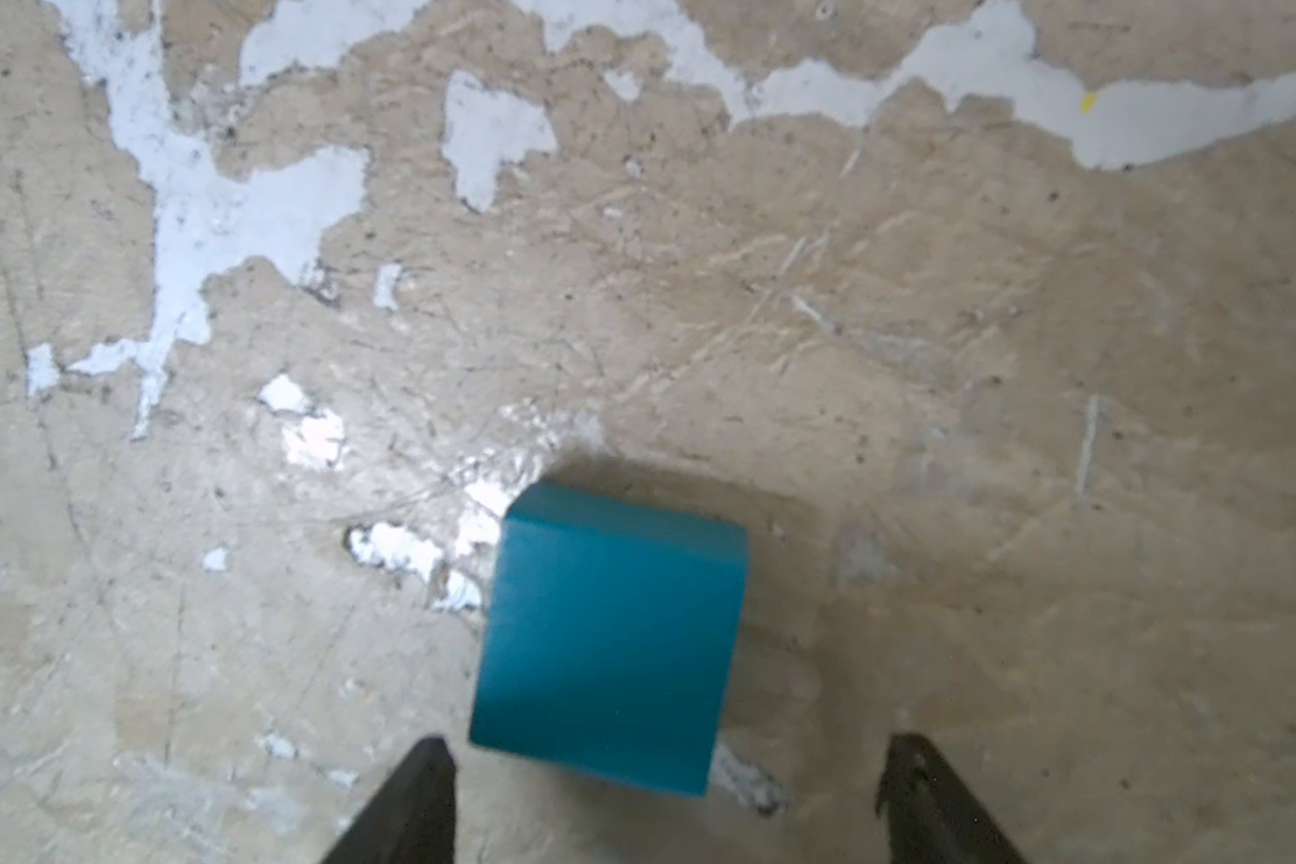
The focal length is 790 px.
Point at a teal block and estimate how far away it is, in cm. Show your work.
Location: (618, 591)
Edges: (489, 614), (729, 661)
Apparent size = √((729 - 489)² + (661 - 614)²) = 245 px
True size ≈ 2.9 cm
Depth = focal length · true size / apparent size = 790 · 2.9 / 245 = 9.4 cm
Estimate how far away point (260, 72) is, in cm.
10.9
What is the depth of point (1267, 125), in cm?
9.9
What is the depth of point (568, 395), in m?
0.109
